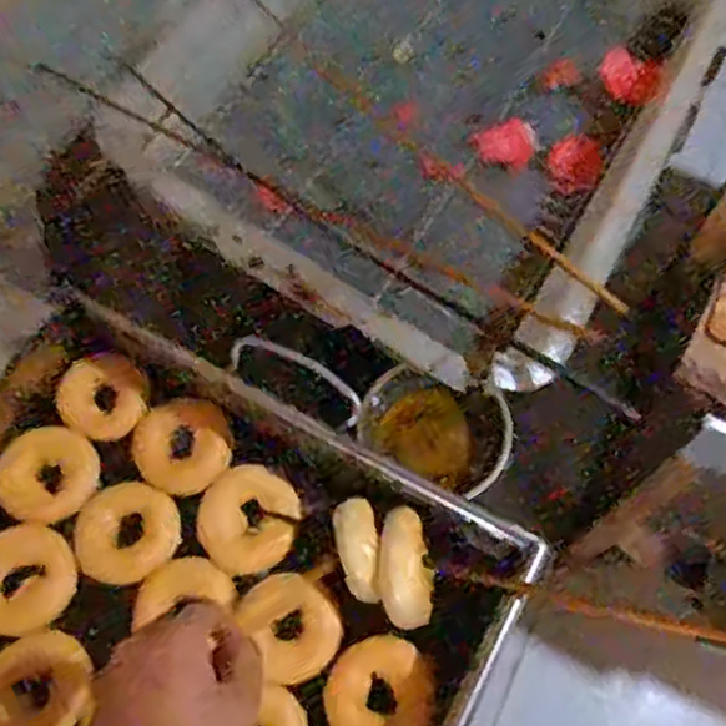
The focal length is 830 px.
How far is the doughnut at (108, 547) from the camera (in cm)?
75.5
